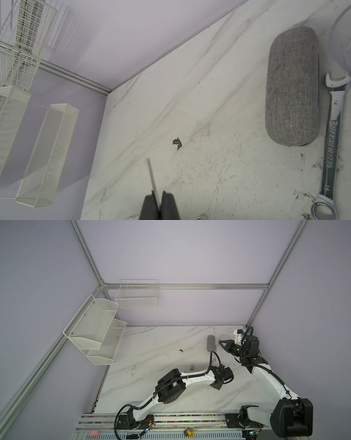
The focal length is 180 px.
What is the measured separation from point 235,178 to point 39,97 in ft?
2.597

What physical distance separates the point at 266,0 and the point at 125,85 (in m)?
0.570

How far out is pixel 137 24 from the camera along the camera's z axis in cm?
51.4

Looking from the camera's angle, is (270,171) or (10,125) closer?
(270,171)

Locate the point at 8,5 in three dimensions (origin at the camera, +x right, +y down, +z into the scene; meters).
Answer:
(-0.484, -0.283, 0.468)

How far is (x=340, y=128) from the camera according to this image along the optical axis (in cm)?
23.9

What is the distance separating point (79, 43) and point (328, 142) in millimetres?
693

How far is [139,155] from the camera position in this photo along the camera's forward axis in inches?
21.03

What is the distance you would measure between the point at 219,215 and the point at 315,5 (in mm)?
346

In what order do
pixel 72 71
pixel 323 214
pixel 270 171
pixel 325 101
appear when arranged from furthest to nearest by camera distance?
pixel 72 71 > pixel 270 171 > pixel 325 101 > pixel 323 214

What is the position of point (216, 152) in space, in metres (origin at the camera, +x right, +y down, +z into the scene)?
(0.074, 0.073, 0.354)

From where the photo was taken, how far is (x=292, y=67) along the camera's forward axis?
0.264 m

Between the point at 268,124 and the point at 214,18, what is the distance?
1.025ft

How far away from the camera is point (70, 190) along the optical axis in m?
0.735

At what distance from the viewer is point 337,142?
0.237 m

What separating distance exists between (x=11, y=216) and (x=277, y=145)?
83.4cm

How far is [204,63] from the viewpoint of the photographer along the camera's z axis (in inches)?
17.60

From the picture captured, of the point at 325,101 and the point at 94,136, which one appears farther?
the point at 94,136

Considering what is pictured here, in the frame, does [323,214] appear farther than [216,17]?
No

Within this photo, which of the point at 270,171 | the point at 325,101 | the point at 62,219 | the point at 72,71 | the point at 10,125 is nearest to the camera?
the point at 325,101

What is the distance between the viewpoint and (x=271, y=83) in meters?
0.281

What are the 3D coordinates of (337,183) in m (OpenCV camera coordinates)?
(0.181, 0.077, 0.232)

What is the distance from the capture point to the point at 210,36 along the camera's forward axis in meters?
0.456
